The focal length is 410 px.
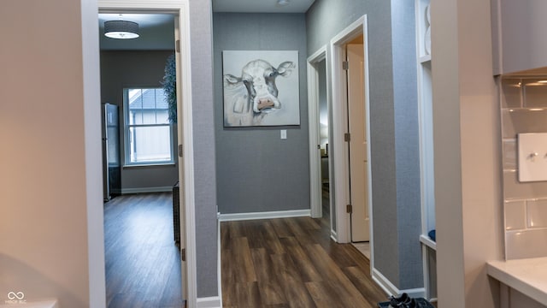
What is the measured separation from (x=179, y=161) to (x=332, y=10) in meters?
2.38

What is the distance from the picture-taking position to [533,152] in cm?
91

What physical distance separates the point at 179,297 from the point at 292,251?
1336 millimetres

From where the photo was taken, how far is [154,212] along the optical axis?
20.9ft

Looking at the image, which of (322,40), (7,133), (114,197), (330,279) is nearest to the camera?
(7,133)

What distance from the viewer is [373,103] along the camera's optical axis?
3.10 meters

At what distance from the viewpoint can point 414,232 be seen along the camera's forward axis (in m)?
2.71

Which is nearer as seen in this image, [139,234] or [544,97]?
[544,97]

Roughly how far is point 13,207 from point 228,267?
285 cm

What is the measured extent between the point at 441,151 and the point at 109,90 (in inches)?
330

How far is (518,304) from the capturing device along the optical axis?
86cm

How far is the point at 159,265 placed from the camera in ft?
12.3

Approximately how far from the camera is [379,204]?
304 centimetres

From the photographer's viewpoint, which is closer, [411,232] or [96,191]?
[96,191]

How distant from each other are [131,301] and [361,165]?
8.19 ft

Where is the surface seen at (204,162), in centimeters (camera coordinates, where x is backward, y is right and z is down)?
(-266, -45, 5)

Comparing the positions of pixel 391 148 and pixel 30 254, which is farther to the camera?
pixel 391 148

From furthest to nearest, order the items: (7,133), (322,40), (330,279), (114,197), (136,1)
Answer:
1. (114,197)
2. (322,40)
3. (330,279)
4. (136,1)
5. (7,133)

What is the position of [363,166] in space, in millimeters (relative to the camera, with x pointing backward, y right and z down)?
(-4188, 931, 128)

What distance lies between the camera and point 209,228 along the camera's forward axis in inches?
105

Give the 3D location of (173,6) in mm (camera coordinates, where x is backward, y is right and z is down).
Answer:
(-2594, -643, -943)

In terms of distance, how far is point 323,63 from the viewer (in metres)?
5.64

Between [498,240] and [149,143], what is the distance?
8.46 m
